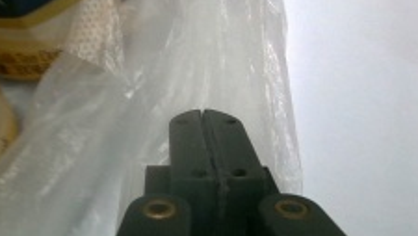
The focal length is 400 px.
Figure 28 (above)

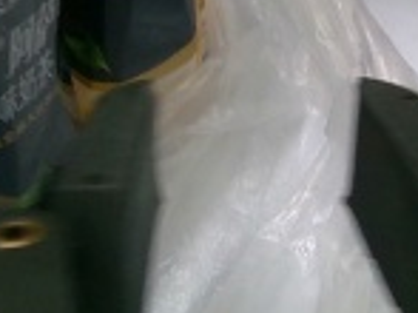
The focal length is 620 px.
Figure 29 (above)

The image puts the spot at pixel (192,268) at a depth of 7.0 inches.
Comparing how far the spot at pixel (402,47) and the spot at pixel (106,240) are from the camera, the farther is the spot at pixel (402,47).
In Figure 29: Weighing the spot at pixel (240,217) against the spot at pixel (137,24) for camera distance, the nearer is the spot at pixel (137,24).
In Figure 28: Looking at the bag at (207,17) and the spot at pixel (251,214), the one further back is the bag at (207,17).
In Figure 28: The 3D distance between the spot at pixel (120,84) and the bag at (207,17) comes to 1.6 inches.
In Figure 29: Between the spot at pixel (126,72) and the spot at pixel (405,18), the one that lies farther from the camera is the spot at pixel (405,18).
